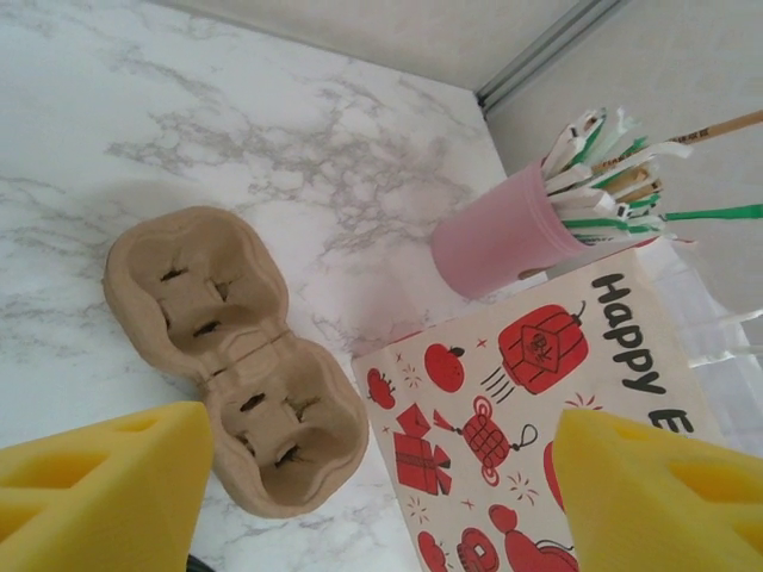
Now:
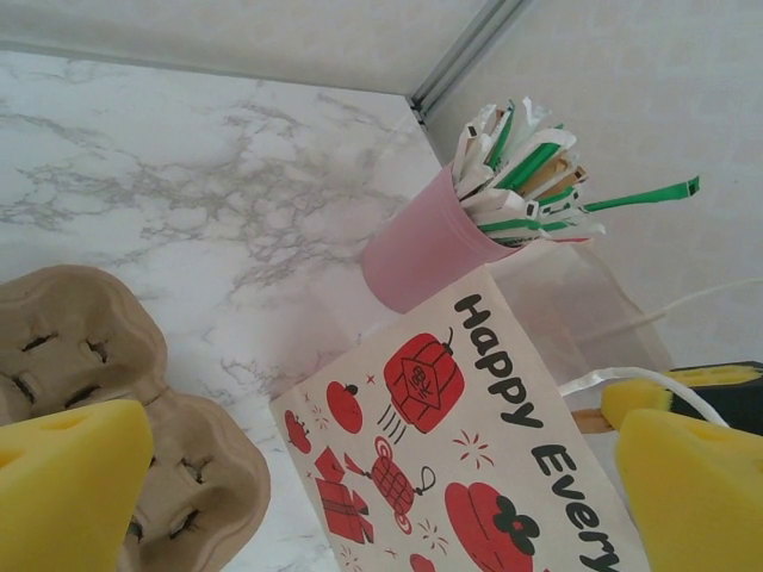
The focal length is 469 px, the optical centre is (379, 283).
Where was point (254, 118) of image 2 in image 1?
[345, 93]
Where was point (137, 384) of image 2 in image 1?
[261, 323]
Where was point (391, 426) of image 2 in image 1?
[497, 386]
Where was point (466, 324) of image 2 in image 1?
[601, 299]
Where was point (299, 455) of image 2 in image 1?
[379, 411]
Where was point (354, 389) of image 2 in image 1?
[460, 351]
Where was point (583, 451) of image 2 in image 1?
[704, 416]
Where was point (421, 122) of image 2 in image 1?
[484, 118]
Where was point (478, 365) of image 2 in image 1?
[607, 336]
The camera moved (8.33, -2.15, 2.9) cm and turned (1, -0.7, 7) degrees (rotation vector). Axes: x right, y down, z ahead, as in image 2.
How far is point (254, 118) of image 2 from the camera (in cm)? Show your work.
In image 1: (345, 93)
Lens distortion: small
With the camera's turn undone = (345, 93) rotated by (-1, 0.7, -7) degrees = (329, 108)
Disparity in x = 329 - 254 = 75 px
Pixels from centre = 329 - 379 = -50 px
Depth = (focal length * move right - pixels from centre * move ahead) / disparity = (469 * 8.33 - (-50) * 2.9) / 75 = (3906.77 - (-145)) / 75 = 4051.77 / 75 = 54.0 cm
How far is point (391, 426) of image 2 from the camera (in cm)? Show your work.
In image 1: (497, 386)
Lens distortion: small
With the camera's turn undone = (497, 386) rotated by (-1, 0.7, -7) degrees = (516, 379)
Disparity in x = 516 - 391 = 125 px
Pixels from centre = 516 - 379 = 137 px
Depth = (focal length * move right - pixels from centre * move ahead) / disparity = (469 * 8.33 - 137 * 2.9) / 125 = (3906.77 - 397.3) / 125 = 3509.47 / 125 = 28.1 cm
